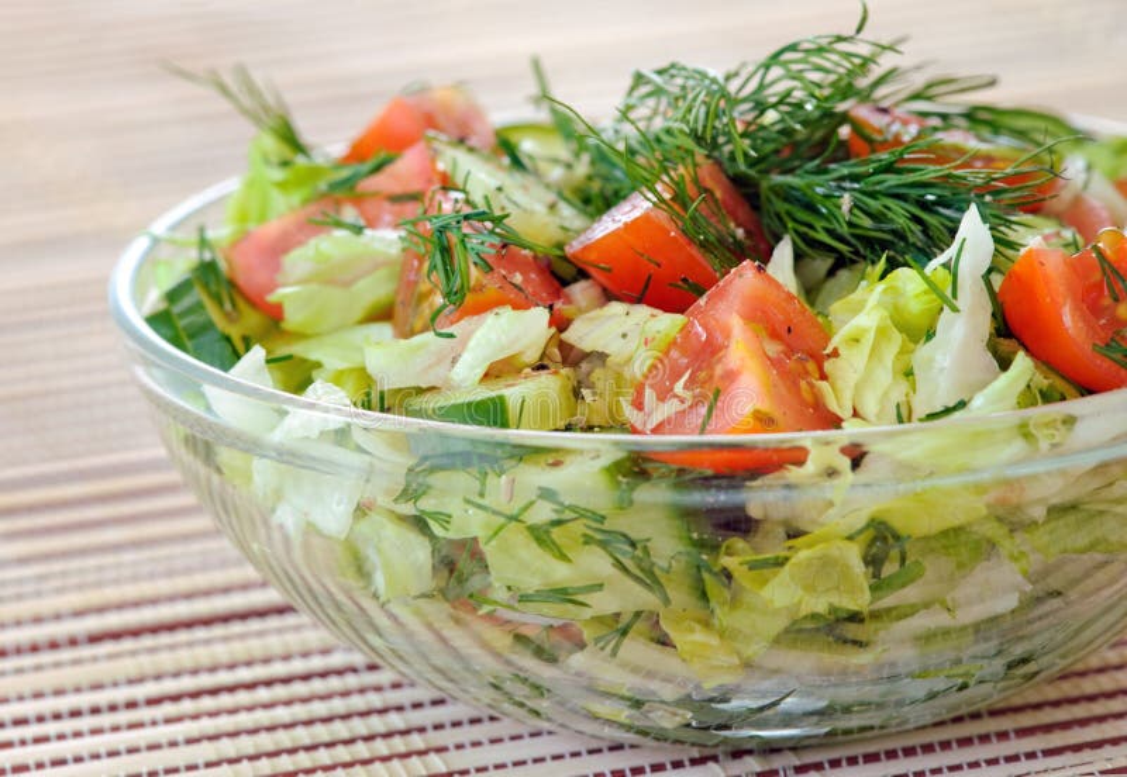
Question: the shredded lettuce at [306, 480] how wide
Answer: 27mm

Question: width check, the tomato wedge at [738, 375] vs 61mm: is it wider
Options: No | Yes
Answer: No

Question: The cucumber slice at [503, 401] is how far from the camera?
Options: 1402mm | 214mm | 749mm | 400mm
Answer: 400mm

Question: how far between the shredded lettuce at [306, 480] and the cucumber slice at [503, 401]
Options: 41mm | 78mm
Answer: 41mm

